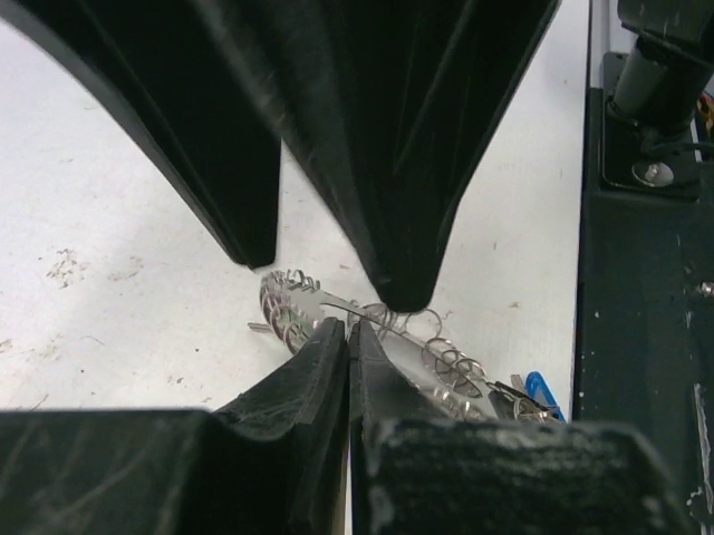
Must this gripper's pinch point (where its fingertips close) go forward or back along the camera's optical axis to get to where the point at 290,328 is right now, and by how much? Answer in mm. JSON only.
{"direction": "forward", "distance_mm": 140}

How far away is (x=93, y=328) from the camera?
315mm

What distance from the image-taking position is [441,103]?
3.85 inches

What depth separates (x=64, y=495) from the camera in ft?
0.101

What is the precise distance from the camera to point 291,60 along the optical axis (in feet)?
0.243

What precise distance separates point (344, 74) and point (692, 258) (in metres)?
0.339

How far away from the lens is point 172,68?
118mm

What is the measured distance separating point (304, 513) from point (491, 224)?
0.312 m

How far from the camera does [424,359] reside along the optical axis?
0.916 feet

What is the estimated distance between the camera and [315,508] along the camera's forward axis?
7.6 cm

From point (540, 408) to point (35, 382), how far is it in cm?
29.6

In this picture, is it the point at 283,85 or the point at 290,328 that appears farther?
the point at 290,328

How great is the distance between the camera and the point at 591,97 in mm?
442

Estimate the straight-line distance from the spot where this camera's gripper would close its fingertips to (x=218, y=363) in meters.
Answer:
0.172

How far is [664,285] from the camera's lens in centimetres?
30.9

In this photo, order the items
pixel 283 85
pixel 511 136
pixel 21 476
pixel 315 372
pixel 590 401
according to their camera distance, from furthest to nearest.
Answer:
pixel 511 136 → pixel 590 401 → pixel 315 372 → pixel 283 85 → pixel 21 476

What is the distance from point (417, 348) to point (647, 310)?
5.90 inches

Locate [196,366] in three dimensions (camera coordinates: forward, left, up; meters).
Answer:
(0.294, 0.097, -0.060)

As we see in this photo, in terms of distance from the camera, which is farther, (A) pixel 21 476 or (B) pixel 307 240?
(B) pixel 307 240

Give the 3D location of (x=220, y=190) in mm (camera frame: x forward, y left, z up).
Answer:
(138, 39, 22)

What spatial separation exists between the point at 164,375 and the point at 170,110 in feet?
0.694

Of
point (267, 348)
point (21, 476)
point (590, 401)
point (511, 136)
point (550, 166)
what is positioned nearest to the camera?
point (21, 476)

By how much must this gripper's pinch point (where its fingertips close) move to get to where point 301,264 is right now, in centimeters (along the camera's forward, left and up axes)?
(19.0, 3.6, 2.1)

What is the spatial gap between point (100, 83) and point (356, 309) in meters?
0.213

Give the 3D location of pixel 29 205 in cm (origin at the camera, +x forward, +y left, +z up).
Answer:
(39.3, 26.5, 5.0)

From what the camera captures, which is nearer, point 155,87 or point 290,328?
point 155,87

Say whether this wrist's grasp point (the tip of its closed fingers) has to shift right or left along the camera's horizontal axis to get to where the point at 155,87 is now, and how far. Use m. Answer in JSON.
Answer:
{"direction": "left", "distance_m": 0.046}
